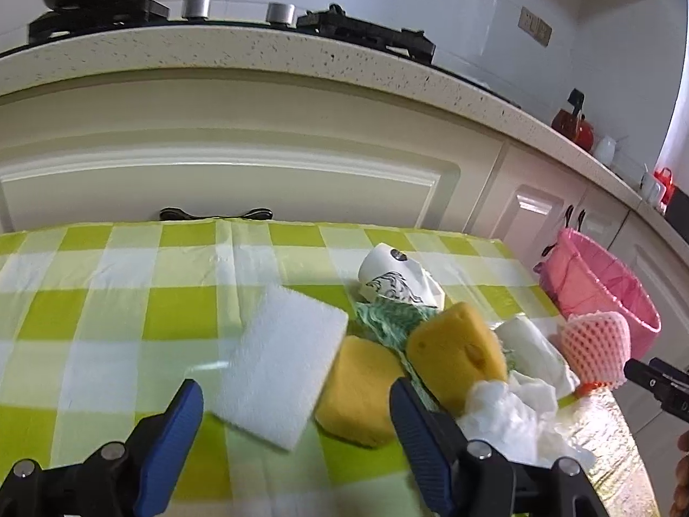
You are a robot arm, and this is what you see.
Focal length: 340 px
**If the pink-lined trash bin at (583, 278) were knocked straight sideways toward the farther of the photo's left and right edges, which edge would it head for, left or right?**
left

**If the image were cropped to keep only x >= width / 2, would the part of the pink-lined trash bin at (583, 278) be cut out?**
no

